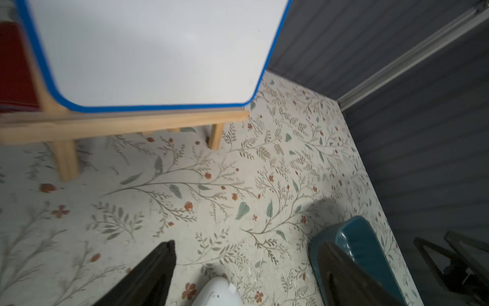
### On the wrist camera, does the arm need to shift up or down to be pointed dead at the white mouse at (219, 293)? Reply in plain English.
Nudge it down.

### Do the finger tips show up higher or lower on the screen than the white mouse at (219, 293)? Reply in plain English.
The finger tips are higher in the image.

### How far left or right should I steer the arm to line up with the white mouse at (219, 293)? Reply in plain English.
29mm left, more or less.

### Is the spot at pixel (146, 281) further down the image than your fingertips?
Yes.

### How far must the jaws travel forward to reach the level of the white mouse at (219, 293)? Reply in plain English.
49mm or so.

